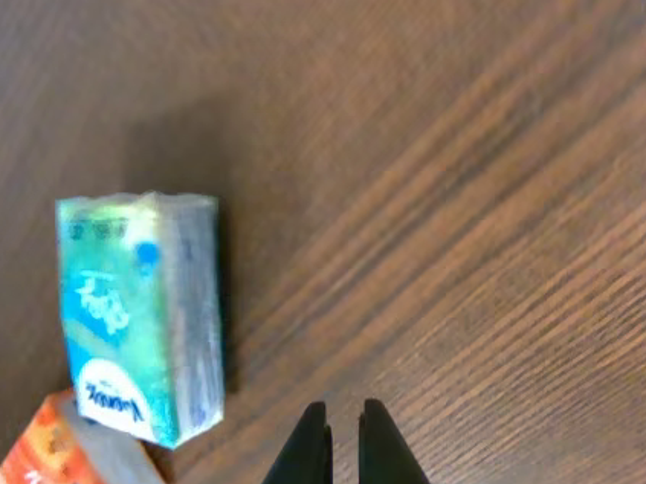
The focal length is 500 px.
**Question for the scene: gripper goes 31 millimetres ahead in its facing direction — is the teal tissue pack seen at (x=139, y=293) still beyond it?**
yes

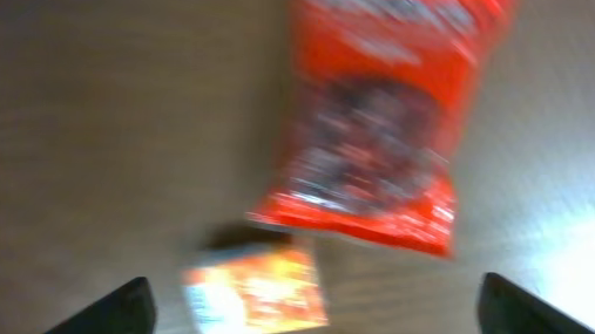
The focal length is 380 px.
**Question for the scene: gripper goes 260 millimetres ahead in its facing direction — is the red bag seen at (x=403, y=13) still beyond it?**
no

